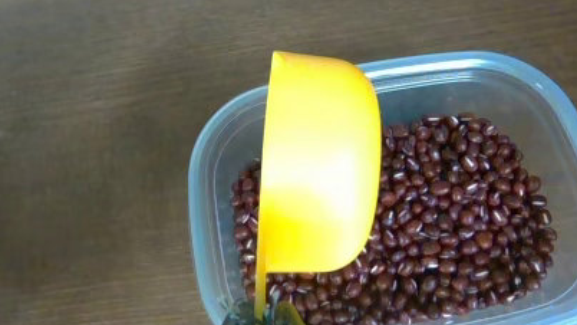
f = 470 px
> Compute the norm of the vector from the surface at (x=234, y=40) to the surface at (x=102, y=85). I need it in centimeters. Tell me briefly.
approx 8.9 centimeters
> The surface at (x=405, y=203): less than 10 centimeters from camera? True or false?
False.
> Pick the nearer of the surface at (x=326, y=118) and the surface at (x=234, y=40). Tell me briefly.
The surface at (x=326, y=118), it seems.
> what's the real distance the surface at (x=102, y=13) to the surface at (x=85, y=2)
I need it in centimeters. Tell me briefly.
I get 1.8 centimeters.
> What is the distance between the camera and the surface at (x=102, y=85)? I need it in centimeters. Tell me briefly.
That's 29.1 centimeters.
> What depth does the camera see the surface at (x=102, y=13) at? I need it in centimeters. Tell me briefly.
Depth: 31.2 centimeters.
